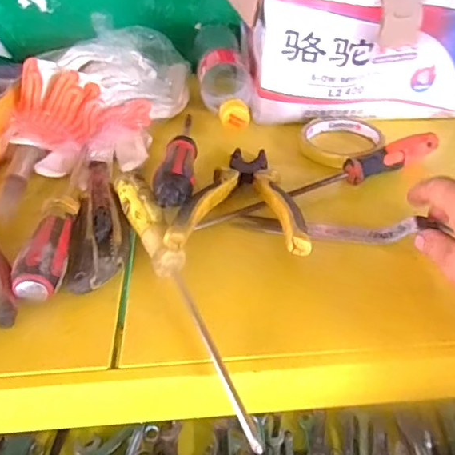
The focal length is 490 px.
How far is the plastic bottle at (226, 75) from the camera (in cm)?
56.9
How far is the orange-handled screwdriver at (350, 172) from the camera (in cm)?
45.7
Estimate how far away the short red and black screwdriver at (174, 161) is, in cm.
43.6
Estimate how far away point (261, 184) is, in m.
0.409
